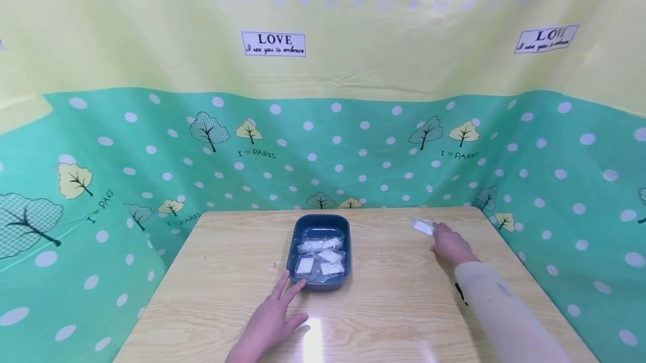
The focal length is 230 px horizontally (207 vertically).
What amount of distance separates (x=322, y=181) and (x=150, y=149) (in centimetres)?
49.3

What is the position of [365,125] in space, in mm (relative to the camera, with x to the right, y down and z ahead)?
(108, -170, 647)

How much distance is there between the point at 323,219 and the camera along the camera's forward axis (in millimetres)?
728

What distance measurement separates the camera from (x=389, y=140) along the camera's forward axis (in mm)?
683

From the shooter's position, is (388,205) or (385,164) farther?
(388,205)

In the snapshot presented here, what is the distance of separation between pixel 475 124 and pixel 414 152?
173 mm

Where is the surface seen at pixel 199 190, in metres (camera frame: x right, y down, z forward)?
(-0.426, 0.033, 0.785)

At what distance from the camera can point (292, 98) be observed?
0.573 m

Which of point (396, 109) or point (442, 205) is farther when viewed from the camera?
point (442, 205)

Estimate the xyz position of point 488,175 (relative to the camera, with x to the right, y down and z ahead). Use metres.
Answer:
(0.533, -0.022, 0.776)

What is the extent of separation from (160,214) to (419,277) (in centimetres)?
81.6

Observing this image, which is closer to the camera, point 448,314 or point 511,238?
point 448,314

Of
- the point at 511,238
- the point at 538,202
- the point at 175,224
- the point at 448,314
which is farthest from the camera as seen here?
the point at 175,224

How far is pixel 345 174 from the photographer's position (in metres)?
0.744

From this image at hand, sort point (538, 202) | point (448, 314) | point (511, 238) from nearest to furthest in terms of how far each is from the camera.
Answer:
1. point (448, 314)
2. point (538, 202)
3. point (511, 238)

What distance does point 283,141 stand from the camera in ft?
2.136

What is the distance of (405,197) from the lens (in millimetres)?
831

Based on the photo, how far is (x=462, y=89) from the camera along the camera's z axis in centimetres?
58.8

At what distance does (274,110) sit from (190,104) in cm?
22.0

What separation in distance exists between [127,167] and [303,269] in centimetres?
56.5

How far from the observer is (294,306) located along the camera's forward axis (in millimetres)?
578

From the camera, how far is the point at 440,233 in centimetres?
65.8

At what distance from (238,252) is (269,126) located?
16.63 inches
